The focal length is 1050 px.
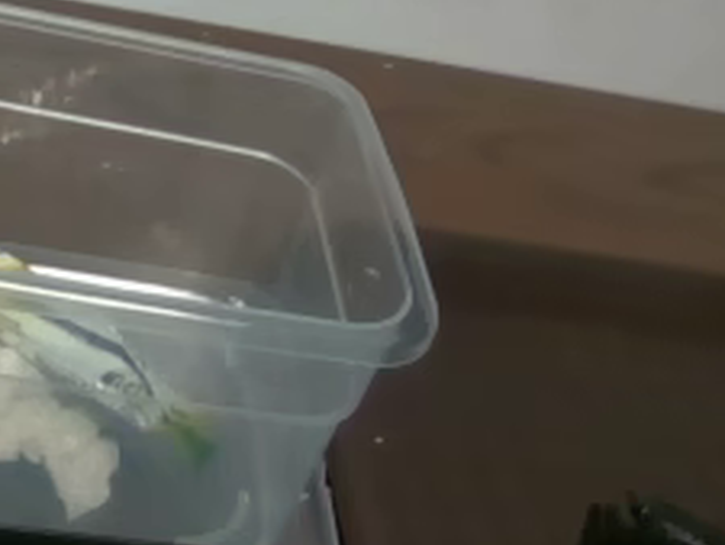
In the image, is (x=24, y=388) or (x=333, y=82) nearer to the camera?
(x=24, y=388)

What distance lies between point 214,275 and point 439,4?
318 millimetres

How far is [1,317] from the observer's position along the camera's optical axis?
0.225 meters

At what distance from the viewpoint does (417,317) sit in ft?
0.830

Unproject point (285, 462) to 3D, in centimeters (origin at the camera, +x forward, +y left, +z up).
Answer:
(27.5, 2.1, -4.8)

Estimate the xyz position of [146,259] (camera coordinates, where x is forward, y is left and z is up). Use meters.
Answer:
(0.374, 0.078, 0.004)

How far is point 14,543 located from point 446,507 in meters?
0.152

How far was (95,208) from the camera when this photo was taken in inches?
14.00

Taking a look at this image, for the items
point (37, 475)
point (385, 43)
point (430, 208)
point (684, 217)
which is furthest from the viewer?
point (385, 43)

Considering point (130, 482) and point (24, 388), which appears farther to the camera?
point (130, 482)

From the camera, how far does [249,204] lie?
0.358 metres

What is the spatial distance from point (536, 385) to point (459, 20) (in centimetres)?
29.5

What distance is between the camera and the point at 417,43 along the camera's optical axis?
0.644 m

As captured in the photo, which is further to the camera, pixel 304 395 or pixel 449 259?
pixel 449 259

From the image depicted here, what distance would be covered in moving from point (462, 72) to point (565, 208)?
0.463 ft

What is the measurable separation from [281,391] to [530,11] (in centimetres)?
45.3

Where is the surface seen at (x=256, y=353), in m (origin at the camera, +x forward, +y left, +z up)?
(0.242, 0.025, -0.018)

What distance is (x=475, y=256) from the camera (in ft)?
1.547

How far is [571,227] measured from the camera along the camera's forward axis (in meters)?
0.533

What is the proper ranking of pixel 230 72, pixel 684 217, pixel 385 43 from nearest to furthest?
pixel 230 72, pixel 684 217, pixel 385 43

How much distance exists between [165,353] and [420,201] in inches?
11.13

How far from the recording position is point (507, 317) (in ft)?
1.464

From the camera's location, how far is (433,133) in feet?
1.873
